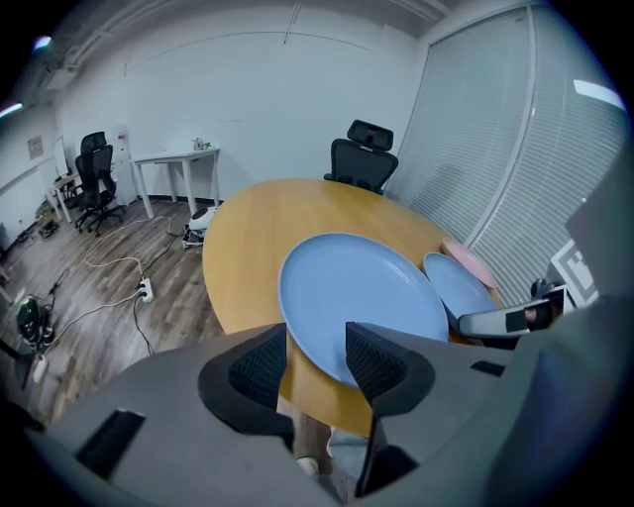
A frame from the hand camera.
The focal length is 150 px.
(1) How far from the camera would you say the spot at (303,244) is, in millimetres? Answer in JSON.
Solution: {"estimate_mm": 233}
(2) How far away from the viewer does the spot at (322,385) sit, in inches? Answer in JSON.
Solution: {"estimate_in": 4.4}
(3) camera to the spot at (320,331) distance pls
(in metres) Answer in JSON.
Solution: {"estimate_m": 0.155}
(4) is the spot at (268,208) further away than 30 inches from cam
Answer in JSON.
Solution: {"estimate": false}
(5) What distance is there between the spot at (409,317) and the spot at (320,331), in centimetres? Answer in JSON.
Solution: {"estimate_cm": 13.8}
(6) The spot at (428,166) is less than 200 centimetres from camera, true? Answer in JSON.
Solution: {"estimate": true}
